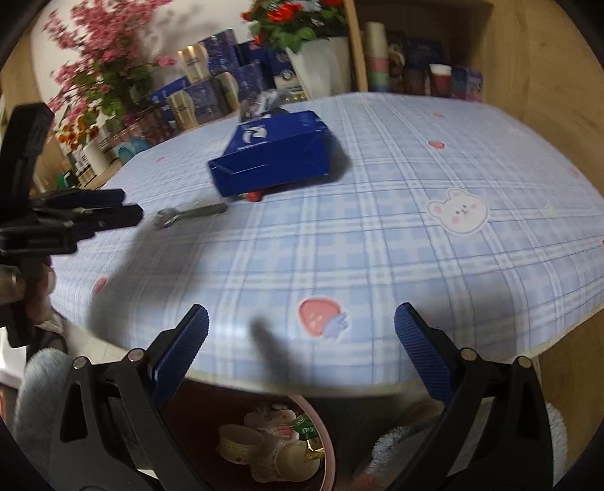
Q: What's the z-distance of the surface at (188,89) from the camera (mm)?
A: 640 millimetres
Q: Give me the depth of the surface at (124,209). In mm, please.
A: 140 millimetres
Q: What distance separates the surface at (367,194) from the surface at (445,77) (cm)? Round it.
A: 57 centimetres
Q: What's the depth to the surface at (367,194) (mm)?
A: 207 millimetres
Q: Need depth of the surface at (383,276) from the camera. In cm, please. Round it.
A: 15 centimetres
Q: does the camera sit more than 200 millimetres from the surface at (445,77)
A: yes
